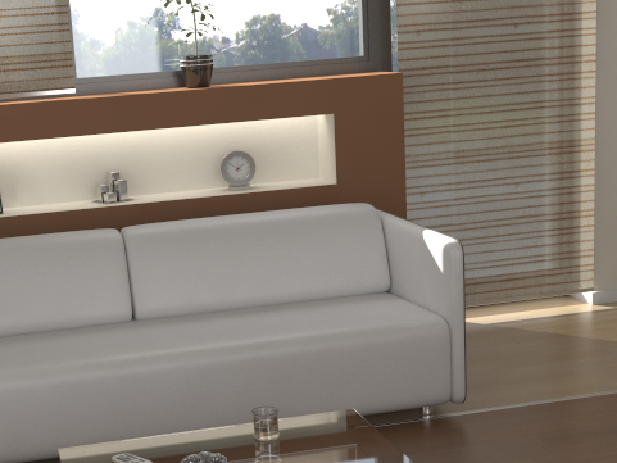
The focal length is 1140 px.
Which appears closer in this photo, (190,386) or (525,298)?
(190,386)

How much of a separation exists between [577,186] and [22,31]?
2710mm

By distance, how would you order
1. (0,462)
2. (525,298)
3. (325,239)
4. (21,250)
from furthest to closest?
(525,298) > (325,239) > (21,250) > (0,462)

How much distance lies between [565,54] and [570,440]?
7.20ft

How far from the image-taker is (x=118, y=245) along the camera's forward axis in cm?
438

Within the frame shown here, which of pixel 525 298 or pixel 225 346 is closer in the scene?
pixel 225 346

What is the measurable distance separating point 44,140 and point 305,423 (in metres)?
2.26

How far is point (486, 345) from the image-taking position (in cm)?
513

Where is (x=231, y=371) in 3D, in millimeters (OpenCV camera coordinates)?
(-265, 482, 3897)

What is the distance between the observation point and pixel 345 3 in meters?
5.43

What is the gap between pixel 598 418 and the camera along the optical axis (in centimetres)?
416

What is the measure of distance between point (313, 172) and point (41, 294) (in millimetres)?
1634

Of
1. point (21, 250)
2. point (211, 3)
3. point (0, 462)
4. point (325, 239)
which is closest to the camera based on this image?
point (0, 462)

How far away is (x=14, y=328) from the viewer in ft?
13.8

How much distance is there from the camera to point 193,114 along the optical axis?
16.2 feet

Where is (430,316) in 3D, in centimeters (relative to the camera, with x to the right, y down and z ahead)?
(44, 31, 419)

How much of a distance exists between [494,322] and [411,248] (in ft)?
4.09

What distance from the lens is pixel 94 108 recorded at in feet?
15.8

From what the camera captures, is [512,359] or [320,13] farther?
[320,13]

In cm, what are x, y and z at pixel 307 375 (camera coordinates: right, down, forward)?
(-1, 50, 398)

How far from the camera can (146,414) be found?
151 inches

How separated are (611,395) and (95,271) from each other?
201 cm

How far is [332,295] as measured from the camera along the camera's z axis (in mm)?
4582
